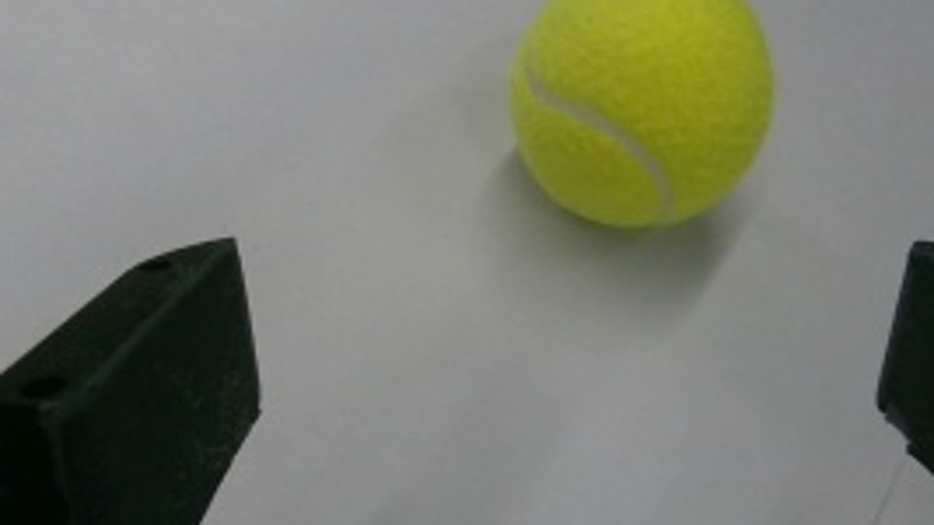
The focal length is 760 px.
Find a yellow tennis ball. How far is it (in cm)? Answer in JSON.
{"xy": [641, 89], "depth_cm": 16.9}
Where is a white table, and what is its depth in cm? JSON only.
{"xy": [358, 138], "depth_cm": 21.6}
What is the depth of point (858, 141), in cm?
25.7
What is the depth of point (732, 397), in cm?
19.5
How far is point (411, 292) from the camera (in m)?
0.193
